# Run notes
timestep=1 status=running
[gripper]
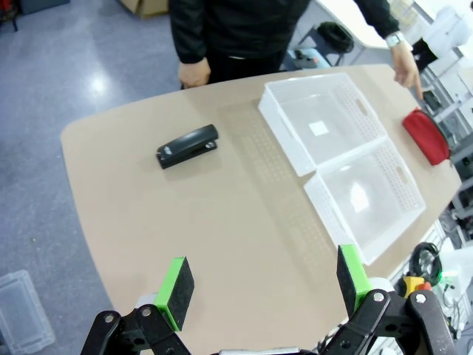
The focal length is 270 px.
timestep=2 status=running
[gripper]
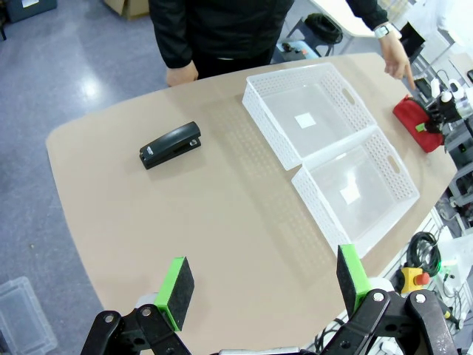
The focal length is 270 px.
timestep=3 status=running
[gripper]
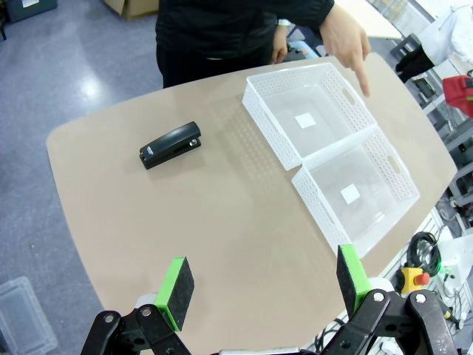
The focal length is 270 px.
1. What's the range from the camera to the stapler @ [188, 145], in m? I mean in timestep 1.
0.468
